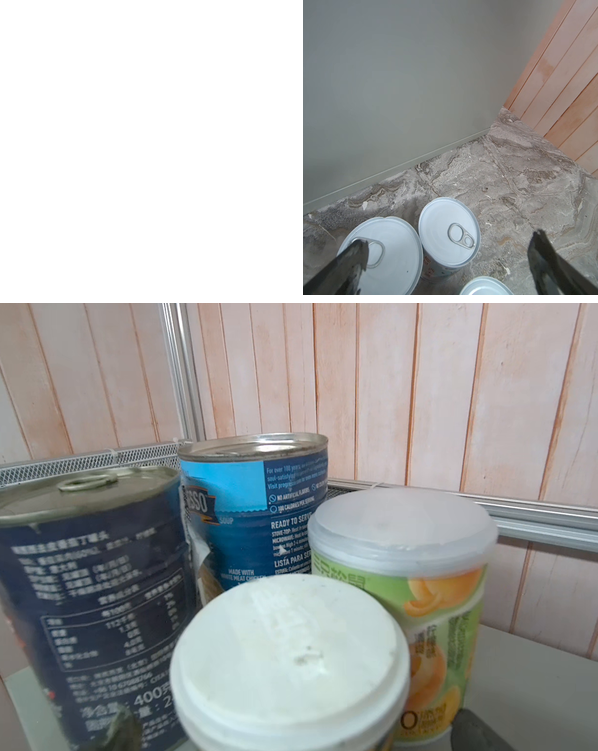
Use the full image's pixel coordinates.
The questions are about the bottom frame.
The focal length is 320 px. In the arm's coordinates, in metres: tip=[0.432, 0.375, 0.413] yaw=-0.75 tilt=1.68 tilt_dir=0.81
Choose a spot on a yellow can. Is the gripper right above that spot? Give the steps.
Yellow can: pixel (289, 675)
Spot straight below the gripper: (290, 726)
Offset right in the picture ≈ 0.001 m
Offset up in the picture ≈ -0.010 m, after correcting for the viewing angle (in raw pixels, the point is above the landing spot)
Picture right, in the arm's axes = (cos(yaw), sin(yaw)) = (cos(-0.75), sin(-0.75)) = (0.732, -0.682)
Picture up, in the arm's axes = (-sin(yaw), cos(yaw)) = (0.682, 0.732)
Move = offset right * picture right + offset up * picture up = 0.001 * (0.732, -0.682) + (-0.010) * (0.682, 0.732) = (-0.006, -0.008) m
Target = tip + move = (0.432, 0.375) + (-0.006, -0.008) = (0.426, 0.367) m
Length of the move = sqrt((-0.006)^2 + (-0.008)^2) = 0.010 m
Lined up (within 0.02 m)? 0.010 < 0.02, so yes
